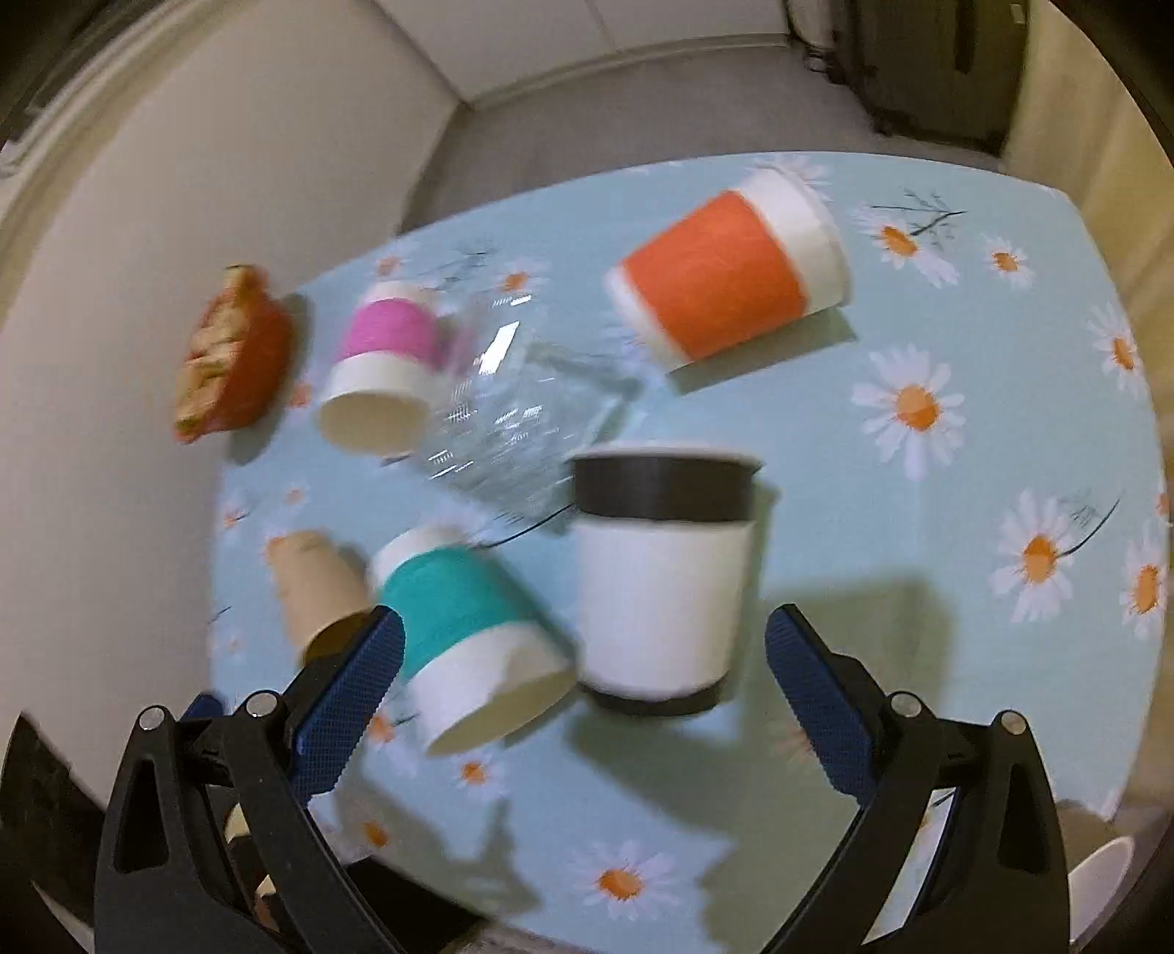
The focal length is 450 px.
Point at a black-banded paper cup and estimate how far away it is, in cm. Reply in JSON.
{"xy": [666, 518], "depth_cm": 13.9}
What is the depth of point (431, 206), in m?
1.019
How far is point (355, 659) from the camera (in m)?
0.084
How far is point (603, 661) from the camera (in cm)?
14.6
